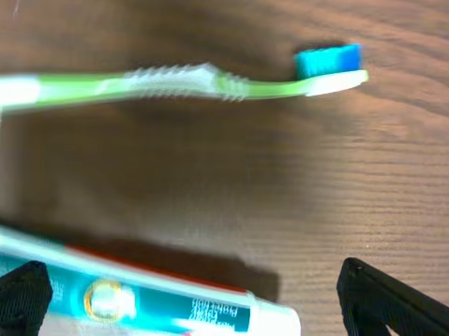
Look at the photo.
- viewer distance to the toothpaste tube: 4.4 inches
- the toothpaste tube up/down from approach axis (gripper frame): 0.7 inches down
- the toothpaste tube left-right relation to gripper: left
